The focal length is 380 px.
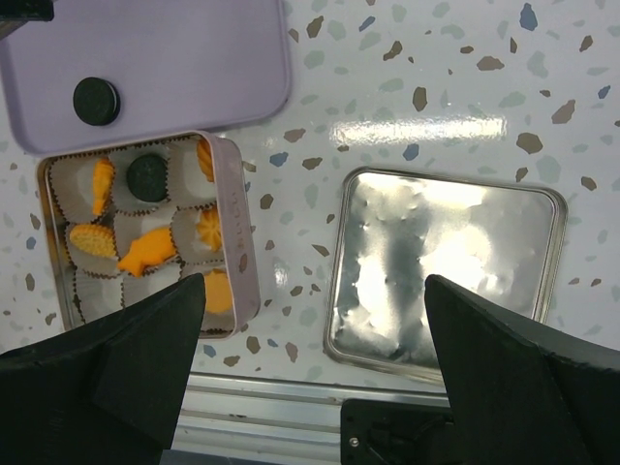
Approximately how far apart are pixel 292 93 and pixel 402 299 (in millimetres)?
215

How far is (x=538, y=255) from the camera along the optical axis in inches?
12.75

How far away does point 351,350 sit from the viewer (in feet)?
1.202

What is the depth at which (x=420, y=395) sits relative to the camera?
359 mm

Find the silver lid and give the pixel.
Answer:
(446, 272)

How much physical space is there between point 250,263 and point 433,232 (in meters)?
0.171

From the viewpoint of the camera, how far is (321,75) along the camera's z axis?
13.46 inches

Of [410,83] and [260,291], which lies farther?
[260,291]

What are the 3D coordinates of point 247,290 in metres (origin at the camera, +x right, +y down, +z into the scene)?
(-0.065, 0.047, 0.351)

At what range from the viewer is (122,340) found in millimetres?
86

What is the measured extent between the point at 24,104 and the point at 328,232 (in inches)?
13.96

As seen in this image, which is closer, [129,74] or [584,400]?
[584,400]

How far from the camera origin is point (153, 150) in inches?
14.30

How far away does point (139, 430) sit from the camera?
9.5 cm

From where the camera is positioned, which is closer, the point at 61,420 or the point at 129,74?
the point at 61,420

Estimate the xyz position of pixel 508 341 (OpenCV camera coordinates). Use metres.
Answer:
(0.043, 0.023, 0.085)

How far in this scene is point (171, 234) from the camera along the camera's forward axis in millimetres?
359

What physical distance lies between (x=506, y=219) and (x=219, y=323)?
0.275 metres
